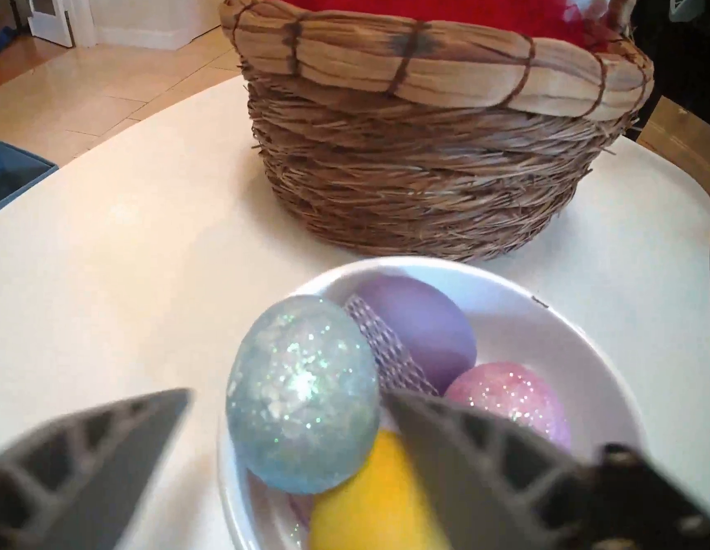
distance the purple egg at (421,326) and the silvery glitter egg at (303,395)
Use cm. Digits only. 6.3
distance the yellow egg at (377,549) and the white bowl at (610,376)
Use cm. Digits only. 10.3
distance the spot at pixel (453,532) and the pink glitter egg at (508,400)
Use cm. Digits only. 4.7
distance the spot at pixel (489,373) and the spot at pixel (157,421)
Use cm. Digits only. 9.8
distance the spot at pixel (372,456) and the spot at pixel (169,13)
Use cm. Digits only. 319.0
